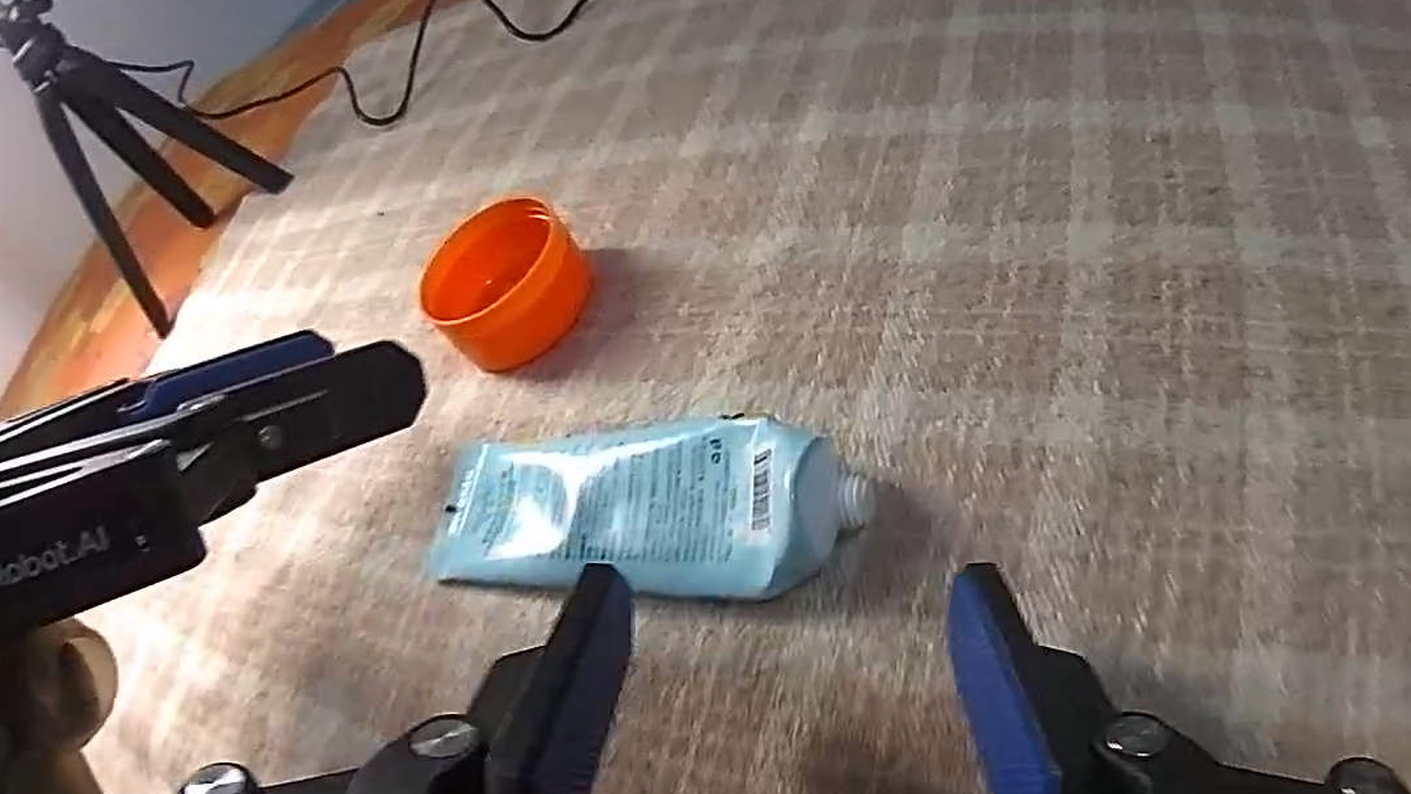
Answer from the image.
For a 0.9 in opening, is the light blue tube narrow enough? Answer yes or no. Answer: No.
